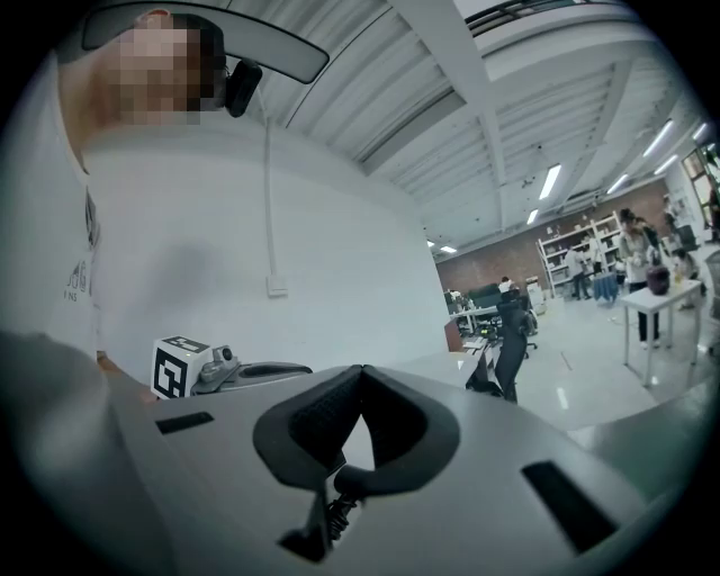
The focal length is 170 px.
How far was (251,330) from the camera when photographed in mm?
574

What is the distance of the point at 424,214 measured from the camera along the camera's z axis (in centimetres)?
302.2

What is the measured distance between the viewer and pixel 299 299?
2.471 ft

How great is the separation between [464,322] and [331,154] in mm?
4418

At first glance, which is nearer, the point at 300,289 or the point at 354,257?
the point at 300,289

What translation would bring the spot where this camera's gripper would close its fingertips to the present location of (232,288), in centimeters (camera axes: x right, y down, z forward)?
(-49.8, -4.1, 45.4)

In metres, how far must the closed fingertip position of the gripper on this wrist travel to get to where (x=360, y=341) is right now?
0.867

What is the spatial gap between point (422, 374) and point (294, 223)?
1.031 m

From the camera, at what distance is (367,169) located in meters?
1.504

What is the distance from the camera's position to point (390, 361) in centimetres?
105.9

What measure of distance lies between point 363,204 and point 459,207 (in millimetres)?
2599

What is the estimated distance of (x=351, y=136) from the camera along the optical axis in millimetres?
1201

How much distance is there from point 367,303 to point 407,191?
1983mm

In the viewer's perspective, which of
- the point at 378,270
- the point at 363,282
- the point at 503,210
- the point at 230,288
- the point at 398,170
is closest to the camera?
the point at 230,288

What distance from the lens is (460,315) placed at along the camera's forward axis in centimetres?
352.0

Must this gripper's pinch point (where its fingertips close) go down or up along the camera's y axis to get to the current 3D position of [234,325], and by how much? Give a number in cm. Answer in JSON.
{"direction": "down", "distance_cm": 9.7}

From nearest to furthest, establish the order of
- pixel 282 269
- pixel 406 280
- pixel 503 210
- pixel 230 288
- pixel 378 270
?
pixel 230 288
pixel 282 269
pixel 378 270
pixel 406 280
pixel 503 210

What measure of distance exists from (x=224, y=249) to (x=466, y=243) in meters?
6.062

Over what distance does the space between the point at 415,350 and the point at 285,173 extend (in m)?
1.559

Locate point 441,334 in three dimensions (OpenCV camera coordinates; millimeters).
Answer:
(856, 535, 1708)

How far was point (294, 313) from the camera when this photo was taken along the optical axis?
2.353 feet

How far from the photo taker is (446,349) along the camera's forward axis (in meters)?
1.712

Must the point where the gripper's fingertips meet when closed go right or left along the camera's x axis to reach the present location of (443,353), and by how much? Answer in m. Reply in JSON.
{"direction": "right", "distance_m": 0.516}

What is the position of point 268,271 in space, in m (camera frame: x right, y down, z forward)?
(-0.411, -0.060, 0.680)

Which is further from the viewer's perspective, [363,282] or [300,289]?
[363,282]

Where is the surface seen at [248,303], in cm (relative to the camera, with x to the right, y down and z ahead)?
(-45.2, 7.0, 59.1)

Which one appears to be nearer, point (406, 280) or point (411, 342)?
point (411, 342)
